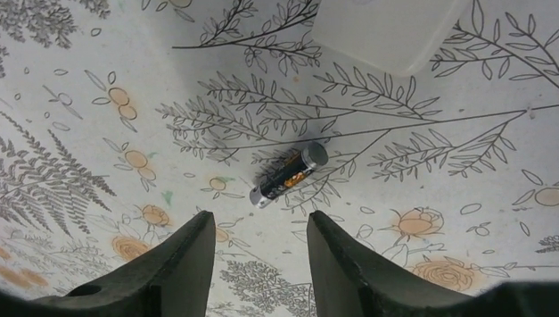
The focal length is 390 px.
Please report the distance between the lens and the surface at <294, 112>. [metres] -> 0.143
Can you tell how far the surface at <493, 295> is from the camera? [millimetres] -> 34
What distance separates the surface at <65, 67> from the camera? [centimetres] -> 16.0
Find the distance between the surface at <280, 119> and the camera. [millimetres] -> 147
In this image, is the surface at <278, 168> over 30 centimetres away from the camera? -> No
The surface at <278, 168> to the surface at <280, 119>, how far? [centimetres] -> 2.2
